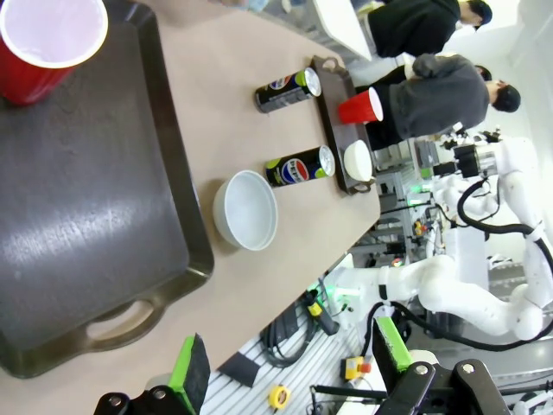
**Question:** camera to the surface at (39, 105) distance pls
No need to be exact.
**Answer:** 25 cm

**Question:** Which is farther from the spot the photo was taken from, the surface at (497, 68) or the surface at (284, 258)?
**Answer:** the surface at (497, 68)

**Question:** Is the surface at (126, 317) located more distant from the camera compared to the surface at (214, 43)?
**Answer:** no

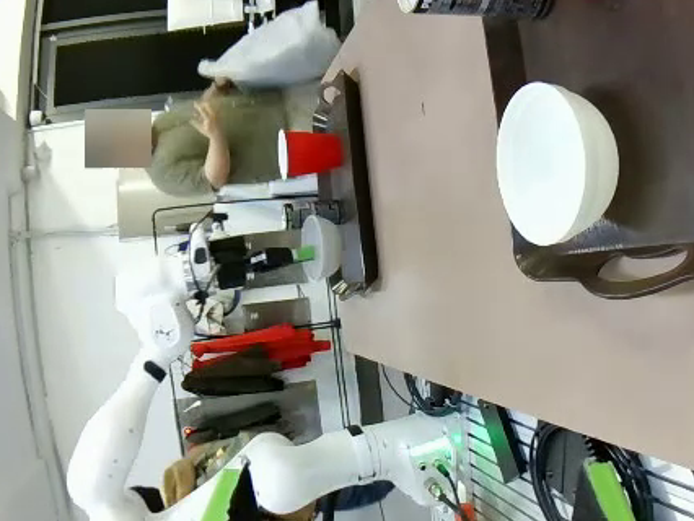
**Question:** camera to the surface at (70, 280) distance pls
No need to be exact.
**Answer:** 417 cm

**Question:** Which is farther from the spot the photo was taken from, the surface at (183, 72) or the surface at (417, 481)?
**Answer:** the surface at (183, 72)

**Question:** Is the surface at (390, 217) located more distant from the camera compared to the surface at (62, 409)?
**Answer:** no

